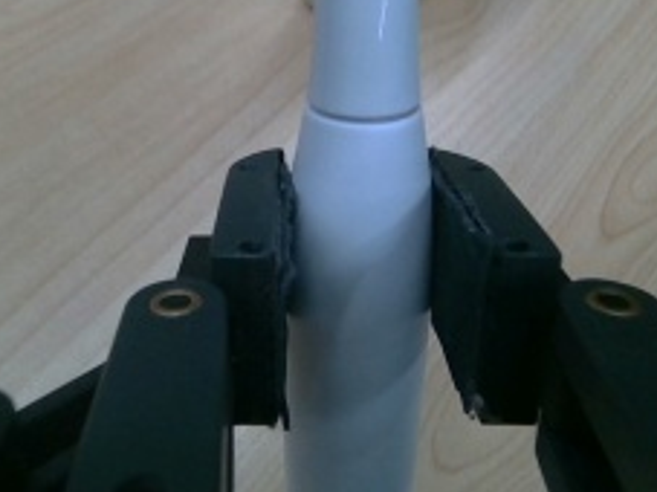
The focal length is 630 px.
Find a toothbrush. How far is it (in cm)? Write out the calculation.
Position in the image: (360, 328)
Endpoints: (293, 166), (426, 169)
Size in pixels = √((426 − 293)² + (169 − 166)²) = 133 px
True size ≈ 2.0 cm
Depth = focal length × true size / size in pixels = 630 × 2.0 / 133 = 9.5 cm
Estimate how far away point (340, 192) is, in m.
0.092
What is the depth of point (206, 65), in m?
0.247
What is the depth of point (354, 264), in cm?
9.3
